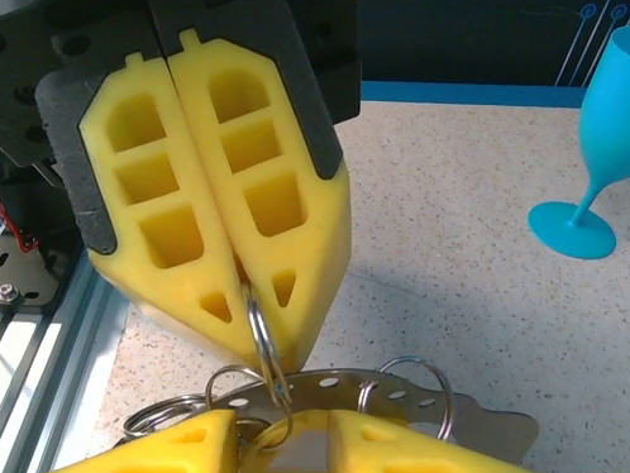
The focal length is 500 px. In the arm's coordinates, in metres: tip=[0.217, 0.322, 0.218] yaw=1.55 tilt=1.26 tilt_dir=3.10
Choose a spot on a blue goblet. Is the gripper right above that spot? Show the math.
Blue goblet: pixel (629, 116)
Going straight down, the gripper lands at: (281, 447)
Offset right in the image ≈ 0.242 m
Offset up in the image ≈ 0.258 m
Image right, in the arm's axes = (cos(yaw), sin(yaw)) = (cos(1.55), sin(1.55)) = (0.021, 1.000)
Image up, in the arm's axes = (-sin(yaw), cos(yaw)) = (-1.000, 0.021)
Move = offset right · image right + offset up · image up = 0.242 · (0.021, 1.000) + 0.258 · (-1.000, 0.021) = (-0.253, 0.247) m
Goal = tip + move = (0.217, 0.322) + (-0.253, 0.247) = (-0.036, 0.569) m
Length of the move = √((-0.253)² + 0.247²) = 0.354 m
Lined up (within 0.02 m)? 0.354 ≥ 0.02, so no
